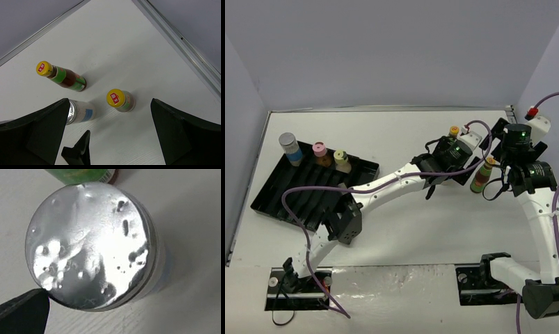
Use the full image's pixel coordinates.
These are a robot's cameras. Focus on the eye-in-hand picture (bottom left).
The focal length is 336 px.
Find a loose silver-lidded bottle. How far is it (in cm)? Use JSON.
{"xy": [92, 247], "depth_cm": 14.3}
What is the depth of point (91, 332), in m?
0.290
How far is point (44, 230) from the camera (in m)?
0.145
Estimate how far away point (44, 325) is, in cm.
14.4
